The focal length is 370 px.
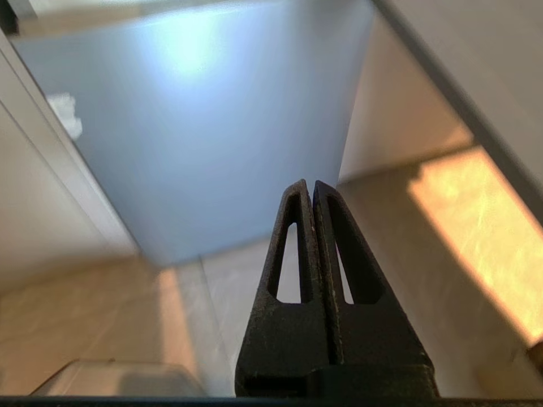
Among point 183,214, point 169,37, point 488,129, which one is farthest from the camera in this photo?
point 183,214

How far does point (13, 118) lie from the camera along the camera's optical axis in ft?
2.37

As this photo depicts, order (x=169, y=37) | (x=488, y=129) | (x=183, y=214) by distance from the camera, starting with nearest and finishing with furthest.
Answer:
1. (x=488, y=129)
2. (x=169, y=37)
3. (x=183, y=214)

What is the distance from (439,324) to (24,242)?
117.7 centimetres

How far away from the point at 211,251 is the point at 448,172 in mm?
919

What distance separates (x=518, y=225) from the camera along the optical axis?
1247 millimetres

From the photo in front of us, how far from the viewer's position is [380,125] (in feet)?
3.57

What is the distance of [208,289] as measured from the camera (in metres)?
1.14

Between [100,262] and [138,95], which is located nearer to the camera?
[138,95]

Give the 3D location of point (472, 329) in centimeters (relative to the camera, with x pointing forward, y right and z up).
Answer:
(105.7, 58.4, -36.7)

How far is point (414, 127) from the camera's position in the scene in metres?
1.15

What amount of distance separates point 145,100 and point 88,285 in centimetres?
71.8

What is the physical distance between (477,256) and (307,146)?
0.71 metres

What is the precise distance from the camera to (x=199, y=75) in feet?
2.24

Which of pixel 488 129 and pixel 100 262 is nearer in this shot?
pixel 488 129

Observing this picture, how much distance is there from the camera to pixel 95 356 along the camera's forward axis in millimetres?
1030

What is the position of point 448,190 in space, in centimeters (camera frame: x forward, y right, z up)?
(132.8, 64.7, 4.8)

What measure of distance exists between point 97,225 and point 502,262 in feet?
4.08

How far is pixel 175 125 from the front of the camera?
0.75m

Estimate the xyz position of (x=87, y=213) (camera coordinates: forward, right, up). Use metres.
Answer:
(0.987, -0.484, -0.026)

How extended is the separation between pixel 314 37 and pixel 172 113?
311 millimetres

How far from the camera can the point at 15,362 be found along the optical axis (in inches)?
40.37
